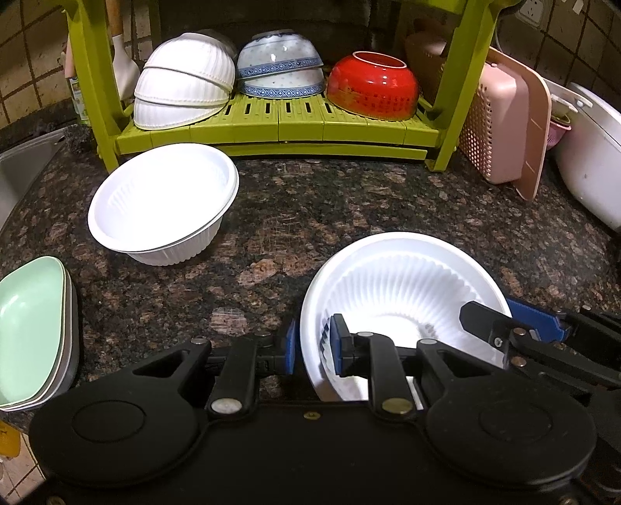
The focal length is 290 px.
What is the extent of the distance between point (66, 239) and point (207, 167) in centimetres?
18.8

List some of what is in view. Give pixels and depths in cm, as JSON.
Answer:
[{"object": "speckled brown granite counter", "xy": [311, 218], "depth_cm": 27.0}, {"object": "glossy red bowl", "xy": [373, 87], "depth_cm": 28.1}]

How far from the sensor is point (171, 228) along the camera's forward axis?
238mm

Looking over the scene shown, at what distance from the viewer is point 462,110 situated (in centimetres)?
26.5

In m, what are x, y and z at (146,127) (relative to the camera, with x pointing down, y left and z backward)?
(-0.138, 0.184, -0.258)

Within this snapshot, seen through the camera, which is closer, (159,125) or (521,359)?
(521,359)

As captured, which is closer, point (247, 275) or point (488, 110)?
point (247, 275)

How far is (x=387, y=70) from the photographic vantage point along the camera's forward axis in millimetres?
274

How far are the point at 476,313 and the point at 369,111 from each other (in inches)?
9.92

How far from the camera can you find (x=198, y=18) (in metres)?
0.356

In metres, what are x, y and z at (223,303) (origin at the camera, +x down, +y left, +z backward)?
(0.038, 0.067, -0.208)

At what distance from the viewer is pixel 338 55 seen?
458 millimetres

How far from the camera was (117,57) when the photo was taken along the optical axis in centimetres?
25.9

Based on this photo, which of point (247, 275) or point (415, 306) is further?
point (247, 275)

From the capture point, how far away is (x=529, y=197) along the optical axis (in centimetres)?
31.1

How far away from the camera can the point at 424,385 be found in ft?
0.257

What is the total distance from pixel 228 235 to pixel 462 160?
34.3 centimetres

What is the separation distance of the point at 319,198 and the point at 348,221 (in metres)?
0.041
